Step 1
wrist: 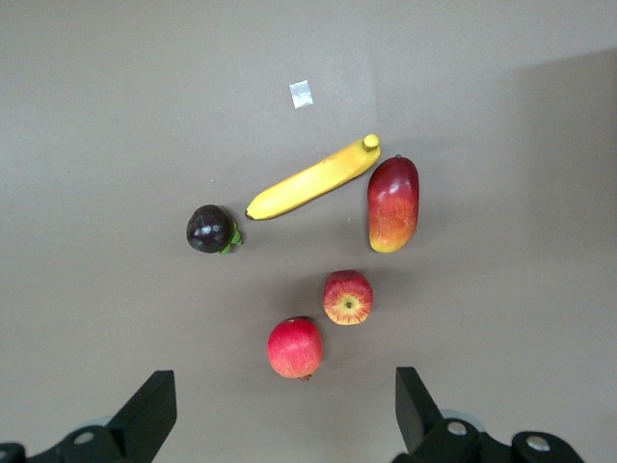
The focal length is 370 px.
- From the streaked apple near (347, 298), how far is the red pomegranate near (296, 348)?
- approximately 9.5 cm
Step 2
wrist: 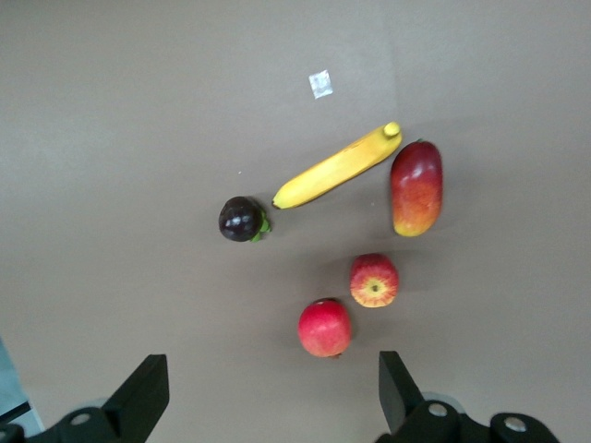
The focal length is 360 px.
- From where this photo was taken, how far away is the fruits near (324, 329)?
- approximately 48.7 cm
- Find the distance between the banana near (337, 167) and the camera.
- approximately 45.2 cm
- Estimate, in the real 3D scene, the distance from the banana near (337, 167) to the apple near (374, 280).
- approximately 15.1 cm
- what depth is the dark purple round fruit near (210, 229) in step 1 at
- approximately 46.5 cm
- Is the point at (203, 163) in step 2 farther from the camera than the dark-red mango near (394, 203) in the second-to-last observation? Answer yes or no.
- yes
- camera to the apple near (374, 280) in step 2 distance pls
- approximately 45.9 cm
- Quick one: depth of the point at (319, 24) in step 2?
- approximately 44.3 cm
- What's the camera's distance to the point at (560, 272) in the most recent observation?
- approximately 48.0 cm
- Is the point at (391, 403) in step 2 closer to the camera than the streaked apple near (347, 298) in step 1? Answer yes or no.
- yes
